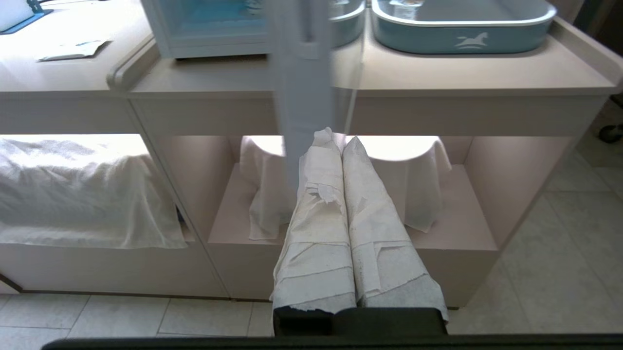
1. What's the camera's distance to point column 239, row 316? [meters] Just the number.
1.158
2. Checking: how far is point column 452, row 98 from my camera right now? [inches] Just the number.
20.9
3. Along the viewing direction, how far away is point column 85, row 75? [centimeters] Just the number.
60.7
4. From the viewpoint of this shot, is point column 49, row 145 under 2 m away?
yes
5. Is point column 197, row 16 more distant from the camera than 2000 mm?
no
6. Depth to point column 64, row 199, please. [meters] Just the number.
0.932
